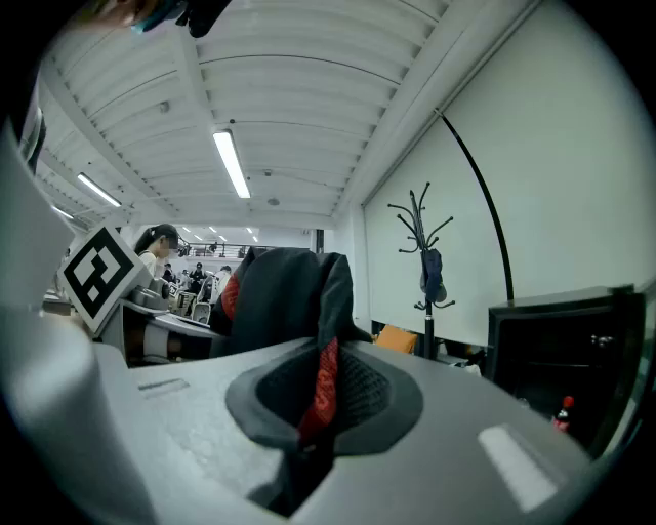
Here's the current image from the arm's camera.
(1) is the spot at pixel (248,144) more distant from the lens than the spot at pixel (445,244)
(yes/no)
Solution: yes
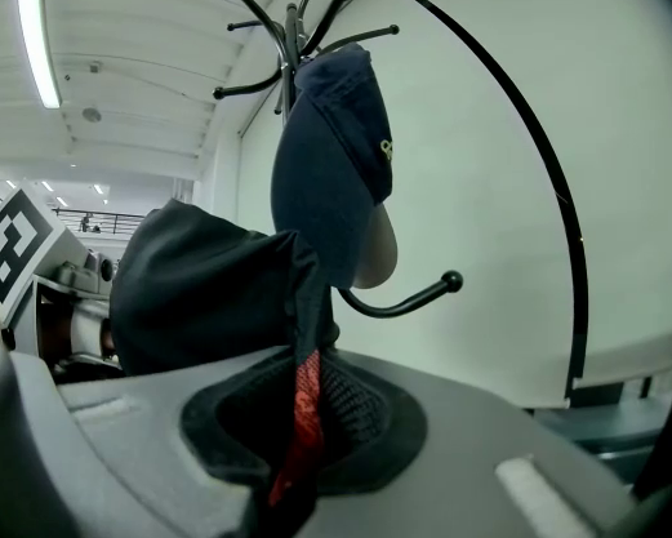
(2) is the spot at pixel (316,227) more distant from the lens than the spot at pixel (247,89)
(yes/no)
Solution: no
